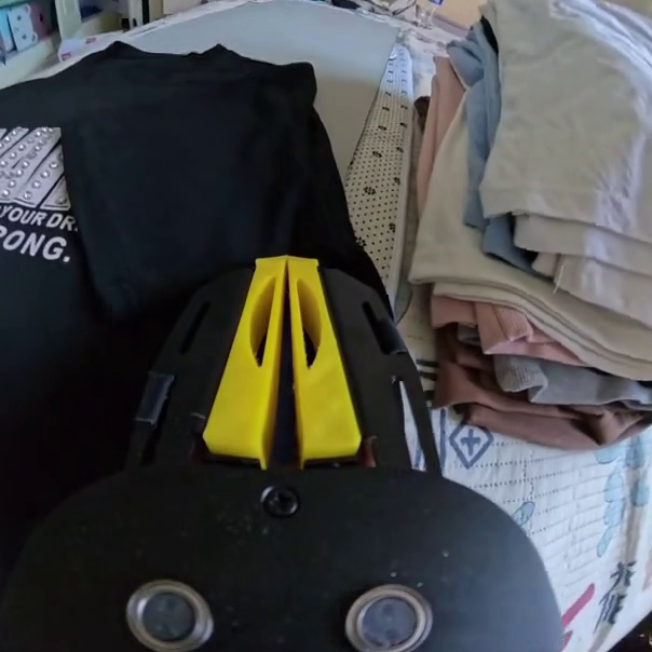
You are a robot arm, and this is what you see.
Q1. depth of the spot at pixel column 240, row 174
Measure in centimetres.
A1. 25.4 cm.

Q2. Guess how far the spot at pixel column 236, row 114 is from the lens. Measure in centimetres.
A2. The camera is 29.6 cm from the spot at pixel column 236, row 114.

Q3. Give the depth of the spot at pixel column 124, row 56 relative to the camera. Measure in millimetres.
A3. 335 mm.

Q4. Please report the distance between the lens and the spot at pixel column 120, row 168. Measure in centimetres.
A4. Depth: 22.1 cm.

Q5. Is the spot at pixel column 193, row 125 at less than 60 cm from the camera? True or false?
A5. True

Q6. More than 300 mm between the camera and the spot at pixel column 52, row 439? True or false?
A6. False

